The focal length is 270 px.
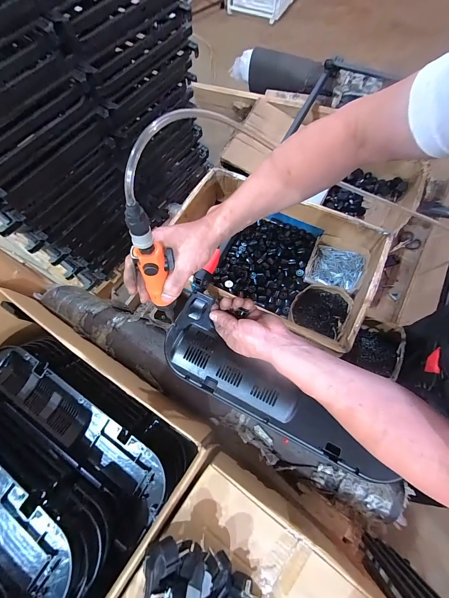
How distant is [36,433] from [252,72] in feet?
4.129

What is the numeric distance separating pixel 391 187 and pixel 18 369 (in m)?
1.143

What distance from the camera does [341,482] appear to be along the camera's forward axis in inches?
19.01

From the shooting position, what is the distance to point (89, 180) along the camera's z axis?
116.2 centimetres

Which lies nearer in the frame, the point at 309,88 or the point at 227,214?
the point at 227,214

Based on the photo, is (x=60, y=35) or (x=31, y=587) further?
(x=60, y=35)

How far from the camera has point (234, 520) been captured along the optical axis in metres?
0.417

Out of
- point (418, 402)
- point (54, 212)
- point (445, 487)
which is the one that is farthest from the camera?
point (54, 212)

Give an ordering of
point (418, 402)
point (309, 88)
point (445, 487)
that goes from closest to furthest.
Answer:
point (445, 487), point (418, 402), point (309, 88)

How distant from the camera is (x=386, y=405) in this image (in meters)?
0.356

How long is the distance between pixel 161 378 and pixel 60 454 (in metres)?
0.231

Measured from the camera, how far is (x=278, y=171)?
37.2 centimetres

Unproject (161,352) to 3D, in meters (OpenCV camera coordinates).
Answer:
(-0.134, 0.113, 0.576)

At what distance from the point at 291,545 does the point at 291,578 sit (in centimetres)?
4.2

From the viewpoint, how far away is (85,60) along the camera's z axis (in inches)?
33.45

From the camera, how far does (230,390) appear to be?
1.612 feet

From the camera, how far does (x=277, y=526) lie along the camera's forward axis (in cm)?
41.2

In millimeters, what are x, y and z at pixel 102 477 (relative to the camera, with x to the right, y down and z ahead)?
(-231, 337, 514)

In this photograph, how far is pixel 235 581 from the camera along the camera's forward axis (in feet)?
1.248

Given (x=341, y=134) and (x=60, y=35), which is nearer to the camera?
(x=341, y=134)

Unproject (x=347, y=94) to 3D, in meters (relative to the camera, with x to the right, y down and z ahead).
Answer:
(0.387, -0.644, 0.855)

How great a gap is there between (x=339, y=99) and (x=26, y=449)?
3.957 ft

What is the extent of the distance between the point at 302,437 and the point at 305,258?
49.8 cm
